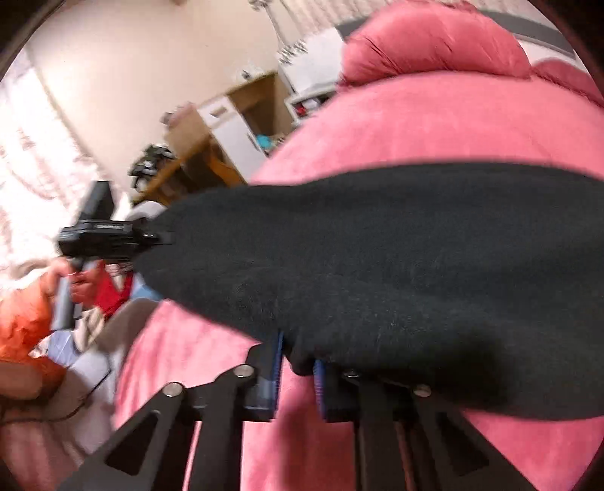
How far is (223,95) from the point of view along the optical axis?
1159 mm

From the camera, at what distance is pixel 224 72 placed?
4.839 feet

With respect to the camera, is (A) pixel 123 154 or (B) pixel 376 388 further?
(A) pixel 123 154

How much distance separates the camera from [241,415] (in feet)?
0.21

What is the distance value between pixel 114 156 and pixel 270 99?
1.37 metres

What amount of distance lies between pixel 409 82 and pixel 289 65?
133.2 cm

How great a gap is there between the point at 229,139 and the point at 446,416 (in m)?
1.52

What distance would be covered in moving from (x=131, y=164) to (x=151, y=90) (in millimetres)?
610

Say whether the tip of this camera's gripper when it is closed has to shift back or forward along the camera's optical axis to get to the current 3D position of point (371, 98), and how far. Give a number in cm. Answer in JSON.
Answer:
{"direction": "forward", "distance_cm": 36.9}

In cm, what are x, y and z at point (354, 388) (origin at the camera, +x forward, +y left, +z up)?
(7.6, -2.1, -4.7)

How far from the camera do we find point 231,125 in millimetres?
1234

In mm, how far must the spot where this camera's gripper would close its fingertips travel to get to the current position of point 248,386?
57

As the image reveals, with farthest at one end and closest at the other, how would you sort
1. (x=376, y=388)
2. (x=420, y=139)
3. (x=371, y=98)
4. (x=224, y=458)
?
(x=371, y=98) → (x=420, y=139) → (x=376, y=388) → (x=224, y=458)

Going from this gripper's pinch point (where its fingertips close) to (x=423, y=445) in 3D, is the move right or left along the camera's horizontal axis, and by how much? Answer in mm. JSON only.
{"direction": "right", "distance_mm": 36}

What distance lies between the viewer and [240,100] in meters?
1.43

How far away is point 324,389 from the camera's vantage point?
2.99 inches

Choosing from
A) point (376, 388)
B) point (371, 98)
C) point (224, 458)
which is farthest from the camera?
point (371, 98)

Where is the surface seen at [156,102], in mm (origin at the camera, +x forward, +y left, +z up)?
(1193, 1080, 1216)

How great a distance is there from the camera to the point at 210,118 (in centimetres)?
113.5

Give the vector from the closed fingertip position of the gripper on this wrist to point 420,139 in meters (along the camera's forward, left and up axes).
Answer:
(0.126, -0.165, 0.206)

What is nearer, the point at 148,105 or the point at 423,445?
the point at 423,445

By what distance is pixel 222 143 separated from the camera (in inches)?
48.16

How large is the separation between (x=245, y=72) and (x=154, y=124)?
2.920ft

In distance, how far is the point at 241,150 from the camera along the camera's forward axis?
1.33m

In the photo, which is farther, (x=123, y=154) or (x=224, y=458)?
(x=123, y=154)

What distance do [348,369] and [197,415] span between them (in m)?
0.06

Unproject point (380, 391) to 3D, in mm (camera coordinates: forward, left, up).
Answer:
(70, -29, -45)
